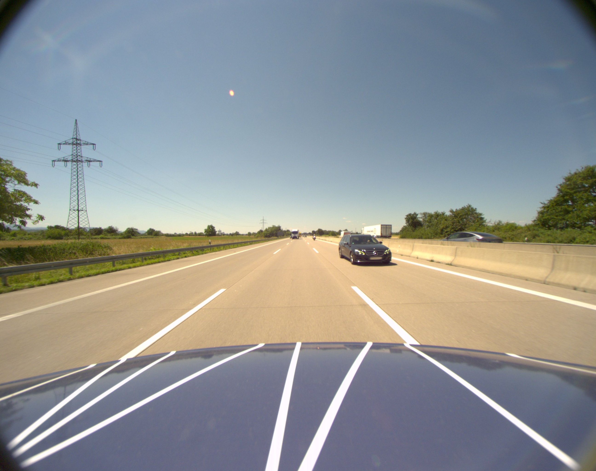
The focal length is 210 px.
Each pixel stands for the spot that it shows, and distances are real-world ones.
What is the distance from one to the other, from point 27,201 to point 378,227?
2125 inches

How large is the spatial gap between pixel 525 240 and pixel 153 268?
66.4ft

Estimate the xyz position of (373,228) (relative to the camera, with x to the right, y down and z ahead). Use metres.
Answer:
(19.65, -2.60, 55.70)

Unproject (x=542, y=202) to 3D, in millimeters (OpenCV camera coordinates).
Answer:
(36642, -5317, 31559)

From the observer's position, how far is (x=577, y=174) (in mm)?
28956

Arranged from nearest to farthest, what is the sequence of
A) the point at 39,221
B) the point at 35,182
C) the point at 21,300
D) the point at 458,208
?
the point at 21,300 < the point at 35,182 < the point at 39,221 < the point at 458,208

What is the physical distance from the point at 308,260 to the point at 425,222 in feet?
190

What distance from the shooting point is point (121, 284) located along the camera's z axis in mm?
7966

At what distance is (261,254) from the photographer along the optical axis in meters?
18.2

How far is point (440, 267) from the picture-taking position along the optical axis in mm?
9459

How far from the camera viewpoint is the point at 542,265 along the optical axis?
589 centimetres

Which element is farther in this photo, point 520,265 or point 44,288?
point 44,288

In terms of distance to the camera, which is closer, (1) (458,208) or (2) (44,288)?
(2) (44,288)

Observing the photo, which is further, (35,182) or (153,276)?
(35,182)

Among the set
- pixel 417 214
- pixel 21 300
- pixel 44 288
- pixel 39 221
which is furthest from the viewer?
pixel 417 214

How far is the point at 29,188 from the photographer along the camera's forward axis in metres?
14.7

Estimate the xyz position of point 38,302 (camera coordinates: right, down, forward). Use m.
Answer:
(-7.28, 1.81, 5.84)

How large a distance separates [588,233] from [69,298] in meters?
44.9

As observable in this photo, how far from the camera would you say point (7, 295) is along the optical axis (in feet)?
21.4

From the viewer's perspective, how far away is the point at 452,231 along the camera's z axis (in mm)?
46039

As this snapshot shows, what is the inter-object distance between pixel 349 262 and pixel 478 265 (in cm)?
561

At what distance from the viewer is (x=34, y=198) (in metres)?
16.3

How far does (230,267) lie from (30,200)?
18.2m
